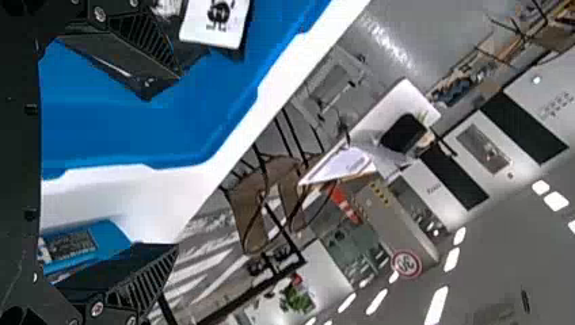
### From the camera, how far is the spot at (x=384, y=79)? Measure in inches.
114.3 inches

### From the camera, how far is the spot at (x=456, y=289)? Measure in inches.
201.6 inches

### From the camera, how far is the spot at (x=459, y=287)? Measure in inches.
201.3 inches

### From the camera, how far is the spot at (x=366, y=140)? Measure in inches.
54.1 inches

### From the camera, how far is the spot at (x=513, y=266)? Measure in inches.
176.1 inches

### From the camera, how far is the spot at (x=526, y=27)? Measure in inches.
160.4 inches

